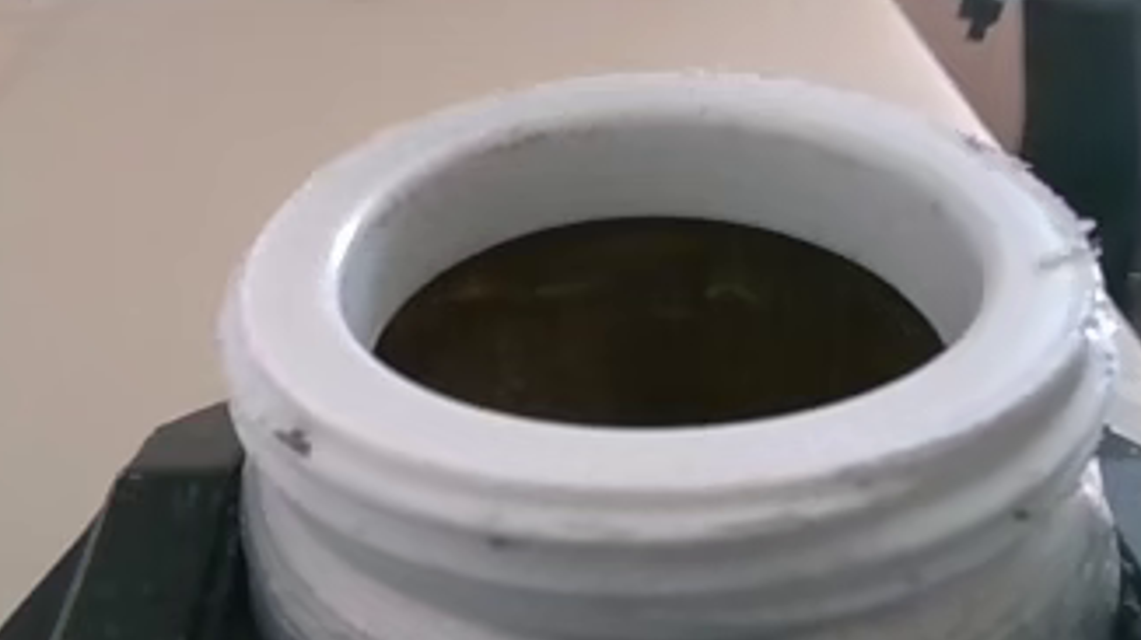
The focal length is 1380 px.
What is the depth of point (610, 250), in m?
0.081
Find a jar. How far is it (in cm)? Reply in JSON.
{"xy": [523, 557], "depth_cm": 5.6}
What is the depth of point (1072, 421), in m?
0.061
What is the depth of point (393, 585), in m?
0.061
